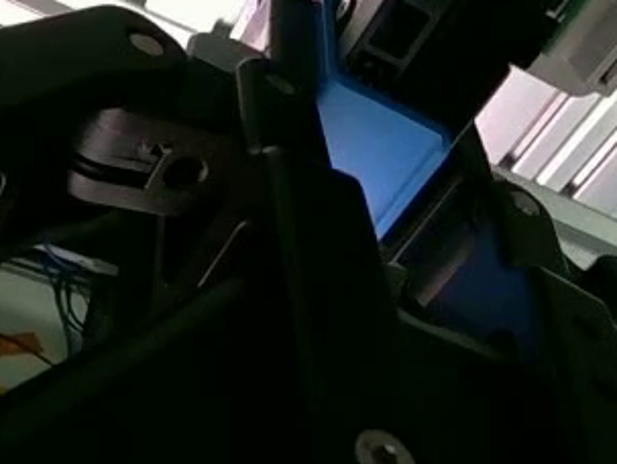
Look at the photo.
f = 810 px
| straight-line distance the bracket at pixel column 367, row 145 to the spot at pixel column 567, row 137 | 0.296 metres |
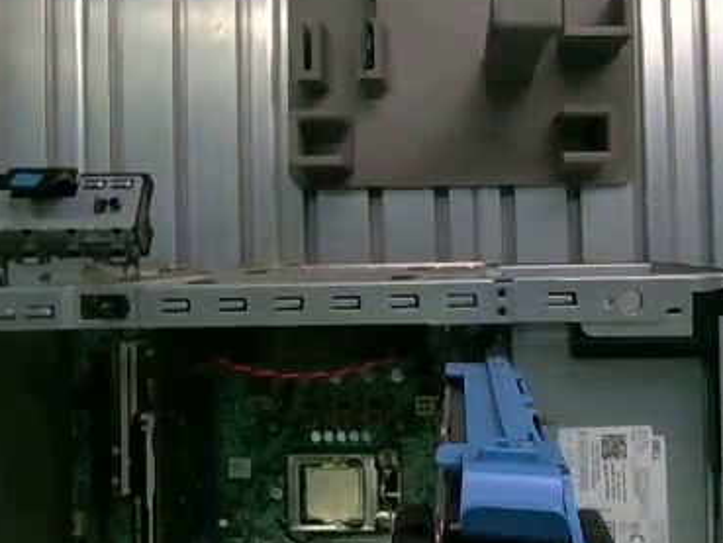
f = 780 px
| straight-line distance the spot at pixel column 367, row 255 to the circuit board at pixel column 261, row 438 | 0.122 metres |
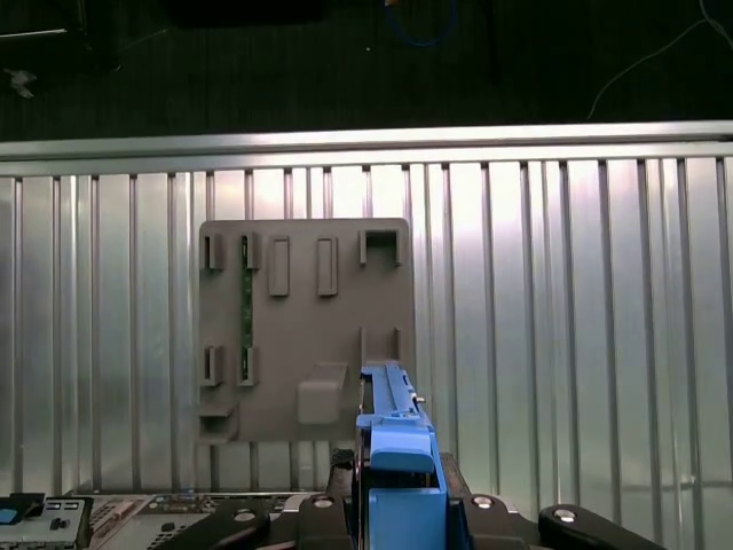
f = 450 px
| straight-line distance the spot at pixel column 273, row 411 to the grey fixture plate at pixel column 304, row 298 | 0.115 metres |
